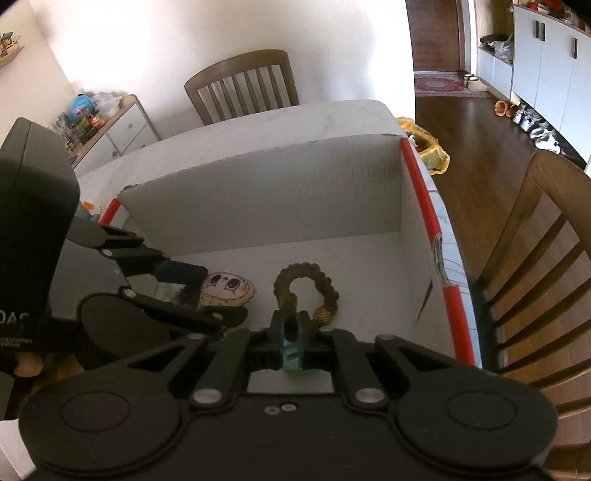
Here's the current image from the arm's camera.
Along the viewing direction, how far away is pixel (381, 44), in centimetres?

85.4 cm

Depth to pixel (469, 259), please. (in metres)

0.979 m

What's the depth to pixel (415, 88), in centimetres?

189.4 cm

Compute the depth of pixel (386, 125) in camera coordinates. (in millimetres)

375 mm

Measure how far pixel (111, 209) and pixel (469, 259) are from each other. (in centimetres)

119.6 cm

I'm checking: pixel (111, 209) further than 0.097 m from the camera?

Yes

